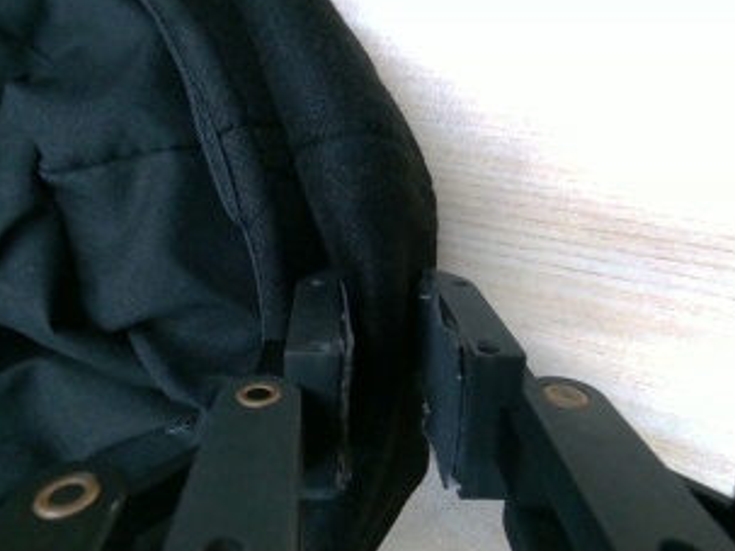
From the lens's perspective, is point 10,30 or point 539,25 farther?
point 539,25

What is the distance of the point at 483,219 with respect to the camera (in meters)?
0.13

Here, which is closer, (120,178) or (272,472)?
(272,472)

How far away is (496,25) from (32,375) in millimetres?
137

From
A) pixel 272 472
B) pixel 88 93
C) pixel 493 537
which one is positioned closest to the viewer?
pixel 272 472

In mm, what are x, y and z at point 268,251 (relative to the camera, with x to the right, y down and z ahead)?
(-17, -4, 87)

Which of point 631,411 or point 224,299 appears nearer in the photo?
point 224,299

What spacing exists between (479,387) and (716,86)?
0.288ft

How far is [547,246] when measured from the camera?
0.422 ft

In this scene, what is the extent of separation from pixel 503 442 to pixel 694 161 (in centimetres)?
8.0

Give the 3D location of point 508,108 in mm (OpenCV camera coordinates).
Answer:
(33, -40, 128)

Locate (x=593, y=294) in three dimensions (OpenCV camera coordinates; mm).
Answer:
(52, 5, 126)

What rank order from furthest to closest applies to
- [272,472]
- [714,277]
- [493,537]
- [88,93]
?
[493,537] → [714,277] → [88,93] → [272,472]

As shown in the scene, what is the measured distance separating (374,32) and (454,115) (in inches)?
1.21

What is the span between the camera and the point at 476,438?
7.6 centimetres

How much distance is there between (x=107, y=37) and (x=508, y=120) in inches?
3.47

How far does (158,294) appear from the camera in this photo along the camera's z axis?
9.2cm

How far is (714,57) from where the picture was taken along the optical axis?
0.370 feet

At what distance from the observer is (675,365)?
0.12 metres

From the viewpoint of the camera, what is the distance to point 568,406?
7.0 centimetres

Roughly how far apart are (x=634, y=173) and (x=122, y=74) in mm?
107

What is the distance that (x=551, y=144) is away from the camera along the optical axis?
125 mm

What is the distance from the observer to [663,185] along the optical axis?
11.9 cm
